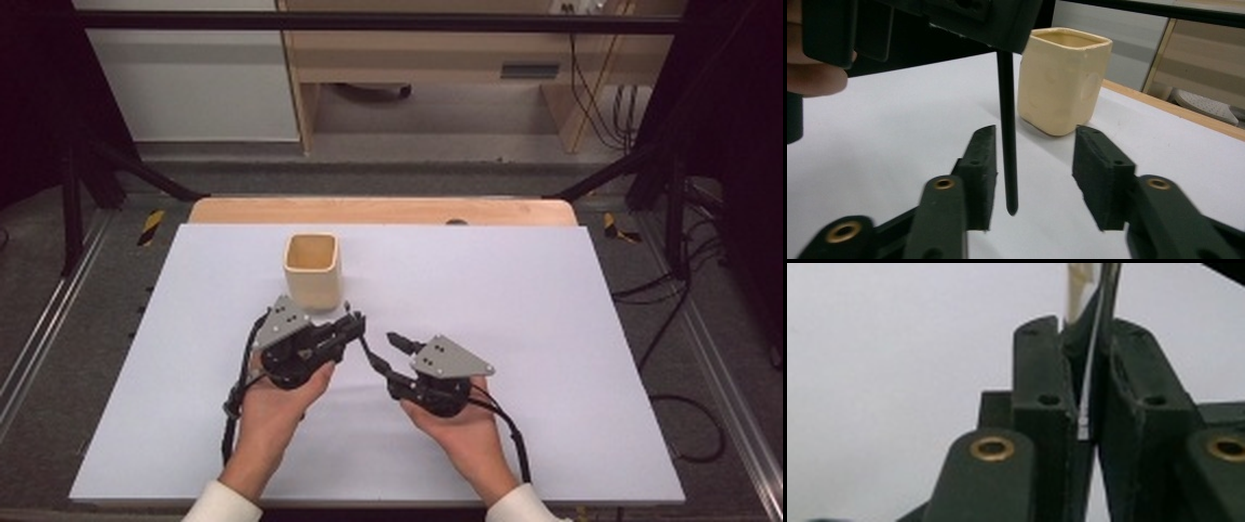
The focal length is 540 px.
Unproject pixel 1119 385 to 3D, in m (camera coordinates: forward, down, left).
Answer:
(0.086, -0.001, -0.016)

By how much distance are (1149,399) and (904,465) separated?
207 mm

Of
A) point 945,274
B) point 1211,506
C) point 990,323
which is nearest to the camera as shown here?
point 1211,506

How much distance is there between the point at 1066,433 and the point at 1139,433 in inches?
0.41

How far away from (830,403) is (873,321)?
0.082 meters

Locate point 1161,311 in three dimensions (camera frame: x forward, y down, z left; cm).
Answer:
(43.5, -6.6, -11.9)

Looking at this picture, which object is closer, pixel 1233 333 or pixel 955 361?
pixel 955 361

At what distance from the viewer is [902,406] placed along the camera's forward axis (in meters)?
0.301

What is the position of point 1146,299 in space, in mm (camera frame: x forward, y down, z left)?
(446, -79, -110)

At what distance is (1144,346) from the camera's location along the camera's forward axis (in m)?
0.094

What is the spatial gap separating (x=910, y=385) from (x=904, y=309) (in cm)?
8.1

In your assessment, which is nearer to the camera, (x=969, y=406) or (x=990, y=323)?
(x=969, y=406)

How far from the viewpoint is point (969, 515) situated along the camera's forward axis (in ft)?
0.200

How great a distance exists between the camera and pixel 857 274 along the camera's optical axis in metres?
0.396

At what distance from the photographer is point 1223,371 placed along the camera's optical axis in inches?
15.13

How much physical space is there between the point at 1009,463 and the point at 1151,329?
1.188ft

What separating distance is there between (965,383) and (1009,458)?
25.6 centimetres

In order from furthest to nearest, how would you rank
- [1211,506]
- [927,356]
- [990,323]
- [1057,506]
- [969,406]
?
1. [990,323]
2. [927,356]
3. [969,406]
4. [1057,506]
5. [1211,506]

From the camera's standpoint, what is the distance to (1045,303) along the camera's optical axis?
41.1 cm

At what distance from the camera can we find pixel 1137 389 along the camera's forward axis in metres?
0.082

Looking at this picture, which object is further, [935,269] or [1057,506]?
[935,269]

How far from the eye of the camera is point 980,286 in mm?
413

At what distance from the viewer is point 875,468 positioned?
0.873ft
